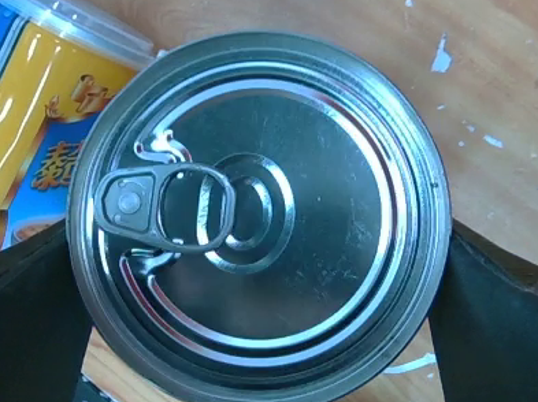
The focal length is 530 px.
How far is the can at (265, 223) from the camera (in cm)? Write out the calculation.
Physical span ≈ 8.3 cm
Edge pixels: (67, 223), (449, 223)
Span in pixels = 449 - 67 = 382 px
Depth = focal length · physical span / span in pixels = 530 · 8.3 / 382 = 11.5 cm
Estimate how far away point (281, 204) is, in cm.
11.7
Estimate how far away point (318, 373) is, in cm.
11.0
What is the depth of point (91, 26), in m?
0.191
